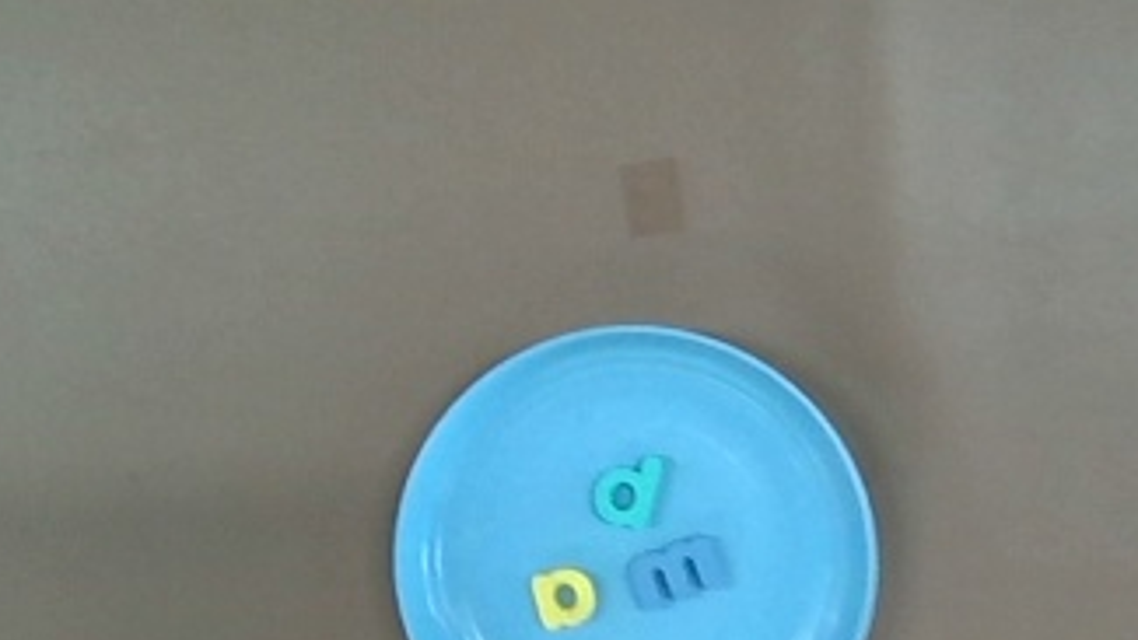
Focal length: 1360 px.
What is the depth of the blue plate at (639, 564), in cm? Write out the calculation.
True size ≈ 19.9 cm
Edges: (397, 561), (877, 561)
Apparent size = 877 - 397 = 480 px
Depth = focal length · true size / apparent size = 1360 · 19.9 / 480 = 56.4 cm
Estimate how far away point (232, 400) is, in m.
0.579
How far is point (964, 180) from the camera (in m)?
0.556
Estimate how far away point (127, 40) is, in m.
0.557
